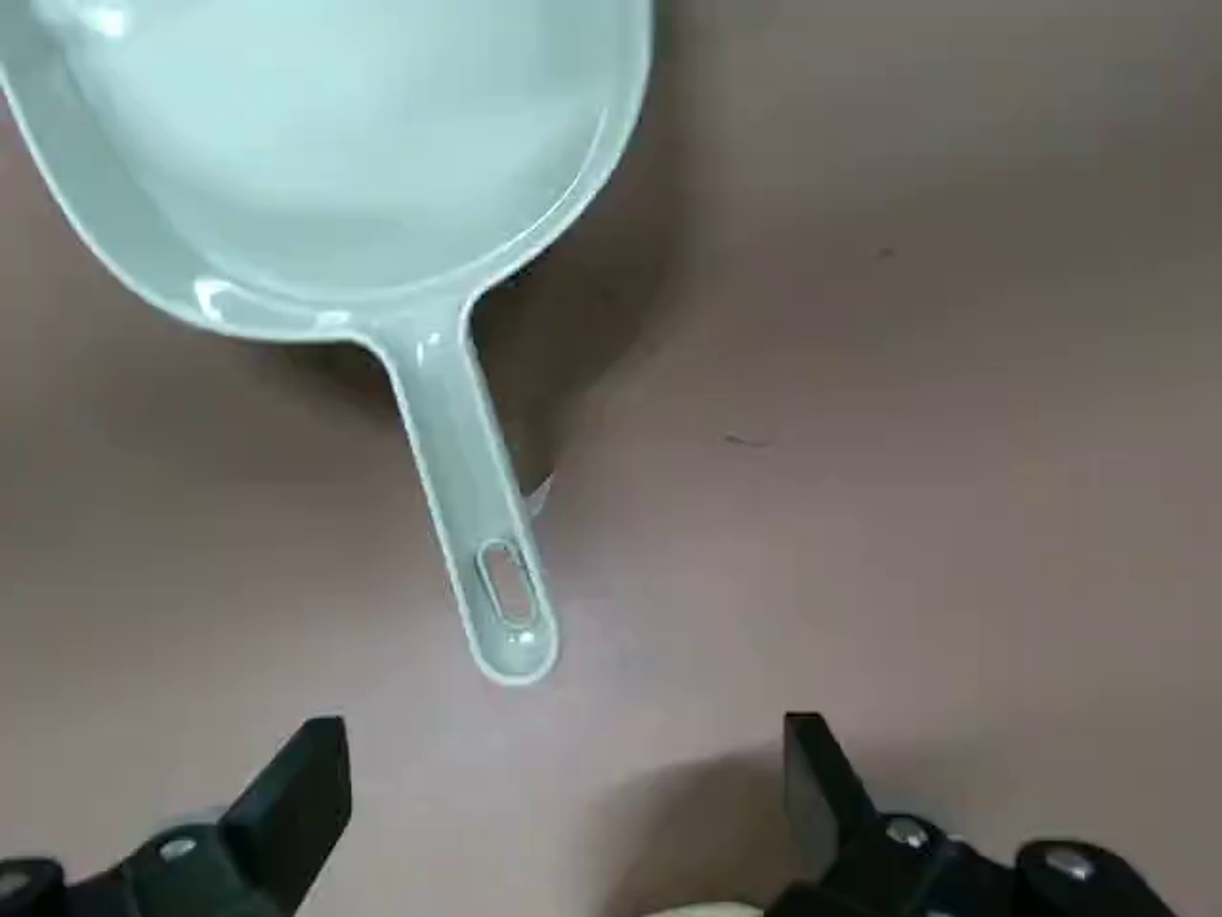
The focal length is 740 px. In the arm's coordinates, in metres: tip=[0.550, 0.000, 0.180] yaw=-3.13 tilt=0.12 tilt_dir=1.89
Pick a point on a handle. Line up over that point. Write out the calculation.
Handle: at (426, 348)
Where the gripper would land: (581, 497)
Error right in the image ≈ -0.052 m
Error up in the image ≈ 0.069 m
Image right, in the arm's axes = (cos(yaw), sin(yaw)) = (cos(-3.13), sin(-3.13)) = (-1.000, -0.012)
Image up, in the arm's axes = (-sin(yaw), cos(yaw)) = (0.012, -1.000)
Move = error right · image right + error up · image up = -0.052 · (-1.000, -0.012) + 0.069 · (0.012, -1.000) = (0.053, -0.068) m
New position = tip + move = (0.550, 0.000) + (0.053, -0.068) = (0.603, -0.068) m
Length of the move = √(0.053² + (-0.068)²) = 0.086 m
Lined up before moving (within 0.02 m)? 0.086 ≥ 0.02, so no
